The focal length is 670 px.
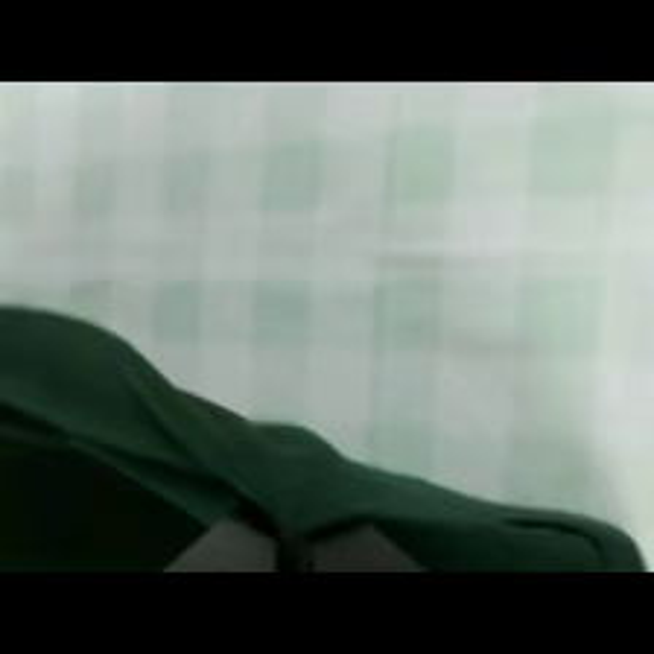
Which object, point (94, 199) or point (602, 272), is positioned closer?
point (602, 272)

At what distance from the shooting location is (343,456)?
396 mm

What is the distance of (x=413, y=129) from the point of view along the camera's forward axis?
1.233 feet

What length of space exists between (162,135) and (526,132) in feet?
0.780

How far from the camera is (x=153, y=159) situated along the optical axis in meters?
0.459

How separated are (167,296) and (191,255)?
0.033 m

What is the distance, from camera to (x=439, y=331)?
37.0 cm

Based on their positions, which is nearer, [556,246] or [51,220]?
[556,246]

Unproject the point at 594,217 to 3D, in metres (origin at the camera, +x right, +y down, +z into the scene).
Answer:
(0.154, -0.073, 0.333)

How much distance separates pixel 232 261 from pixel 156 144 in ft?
0.339

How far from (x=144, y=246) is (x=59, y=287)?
0.275ft

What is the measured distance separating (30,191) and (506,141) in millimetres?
350

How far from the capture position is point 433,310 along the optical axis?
1.219ft

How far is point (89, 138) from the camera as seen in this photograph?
1.593 feet

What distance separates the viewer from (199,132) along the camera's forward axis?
1.450 feet

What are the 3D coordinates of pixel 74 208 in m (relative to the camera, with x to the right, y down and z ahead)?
(-0.154, -0.114, 0.494)

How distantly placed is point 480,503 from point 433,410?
55 mm

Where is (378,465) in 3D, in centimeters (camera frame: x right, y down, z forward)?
(5.4, 5.9, 38.6)

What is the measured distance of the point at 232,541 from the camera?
0.470 feet

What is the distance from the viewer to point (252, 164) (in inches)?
16.67
